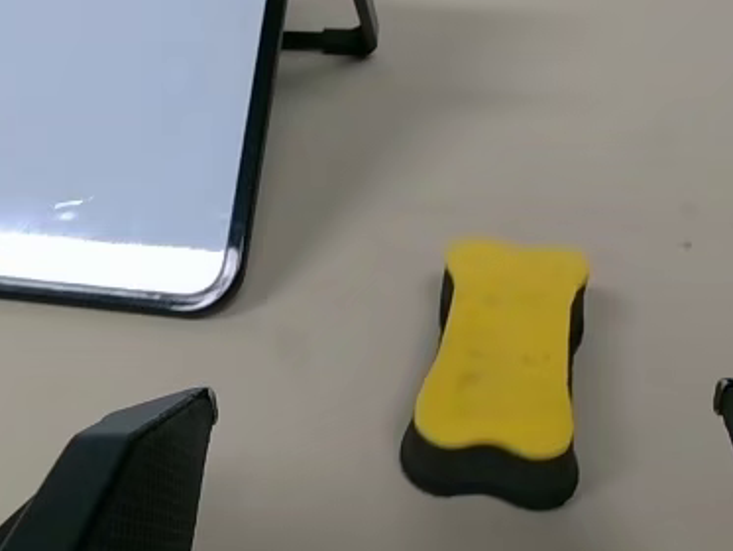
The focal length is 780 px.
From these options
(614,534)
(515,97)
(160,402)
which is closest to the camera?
(160,402)

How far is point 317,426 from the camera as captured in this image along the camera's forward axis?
17.7 centimetres

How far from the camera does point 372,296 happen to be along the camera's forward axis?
0.209 meters

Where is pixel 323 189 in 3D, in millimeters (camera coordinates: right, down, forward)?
(-13, -26, 246)

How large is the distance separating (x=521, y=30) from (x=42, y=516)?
0.297 metres

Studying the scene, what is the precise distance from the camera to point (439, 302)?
205 millimetres

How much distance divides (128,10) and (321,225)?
0.258 feet

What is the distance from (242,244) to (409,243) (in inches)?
1.98

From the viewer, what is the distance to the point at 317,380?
188mm

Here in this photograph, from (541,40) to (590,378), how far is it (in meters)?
0.176

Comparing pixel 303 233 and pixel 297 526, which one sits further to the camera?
pixel 303 233

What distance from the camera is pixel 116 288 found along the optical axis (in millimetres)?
202

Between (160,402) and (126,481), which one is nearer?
(126,481)

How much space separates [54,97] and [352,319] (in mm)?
102

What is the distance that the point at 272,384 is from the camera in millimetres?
187

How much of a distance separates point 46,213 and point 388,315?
3.73 inches

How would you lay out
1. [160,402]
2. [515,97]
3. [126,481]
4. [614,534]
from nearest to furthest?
1. [126,481]
2. [160,402]
3. [614,534]
4. [515,97]

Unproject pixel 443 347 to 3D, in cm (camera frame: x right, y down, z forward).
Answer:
(1.7, 1.6, 17.5)

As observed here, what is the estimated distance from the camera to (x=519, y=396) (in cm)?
16.4

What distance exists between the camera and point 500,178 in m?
0.249

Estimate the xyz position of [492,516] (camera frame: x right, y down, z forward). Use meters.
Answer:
(0.026, 0.051, 0.158)

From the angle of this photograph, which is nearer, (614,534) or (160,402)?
(160,402)

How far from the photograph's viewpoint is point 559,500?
159mm
